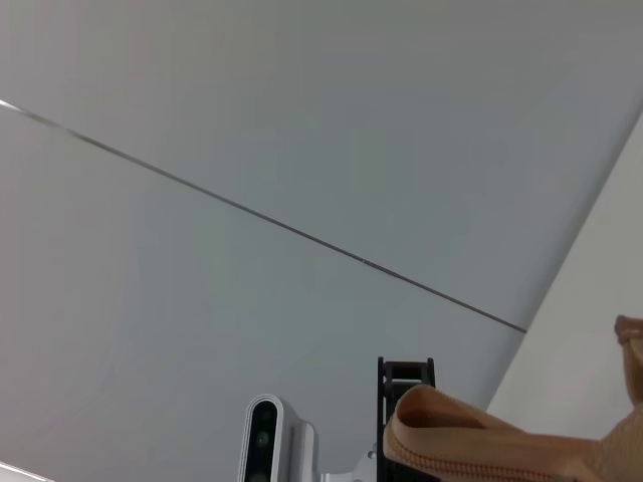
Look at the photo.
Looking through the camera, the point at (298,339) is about 0.753 meters away.
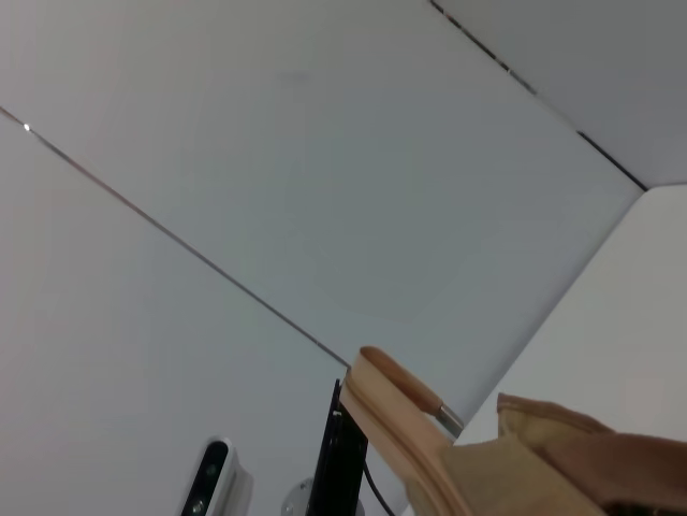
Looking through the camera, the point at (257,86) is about 0.774 meters away.
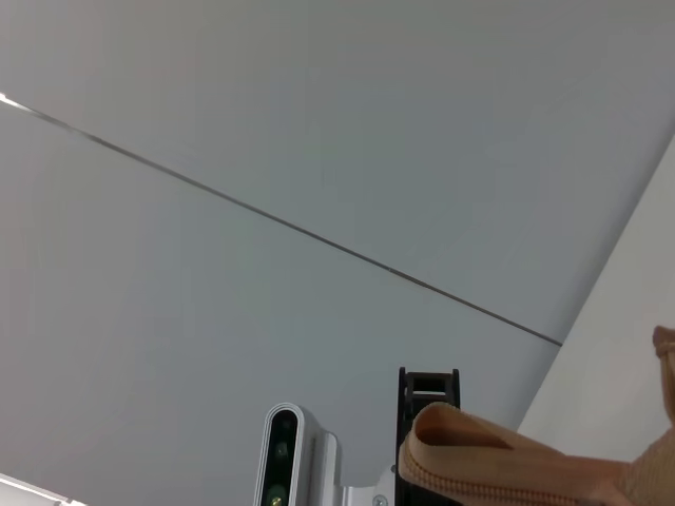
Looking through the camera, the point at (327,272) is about 0.735 meters away.
